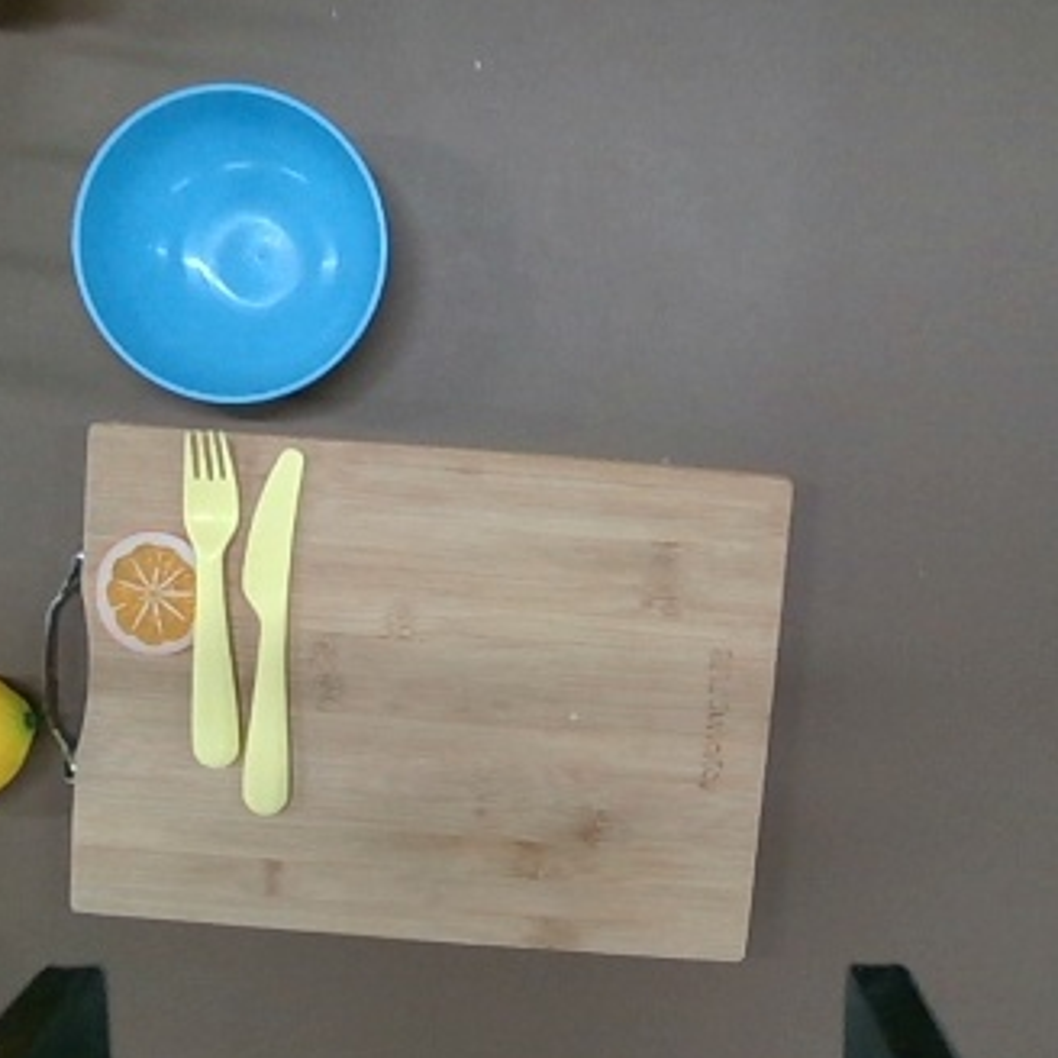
Prompt: In a 1x2 grid whose cells are indexed by increasing x, which cell contains the orange at pixel (149, 569), column 0 or column 1?
Response: column 0

Prompt: In a right-to-left scan of the image, is the orange at pixel (149, 569) met after or before the midpoint?
Response: after

